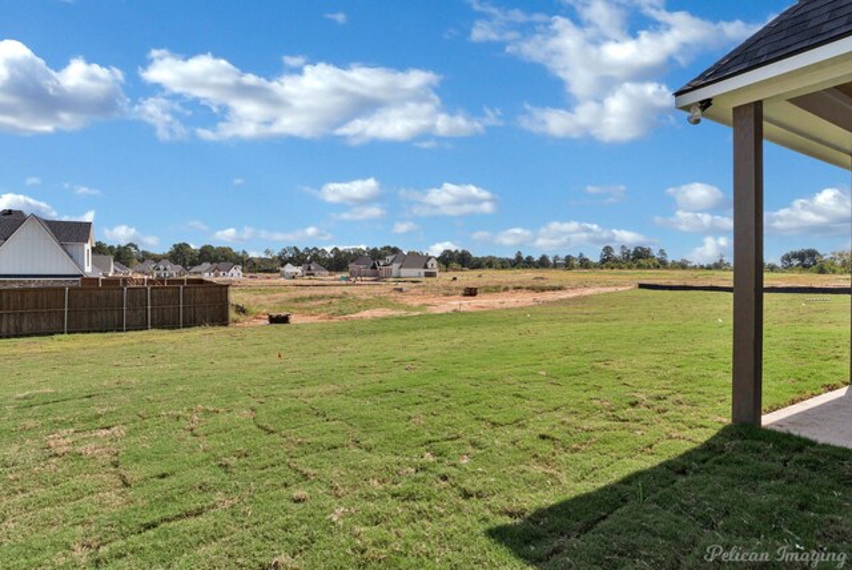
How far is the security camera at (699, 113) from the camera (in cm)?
491.6
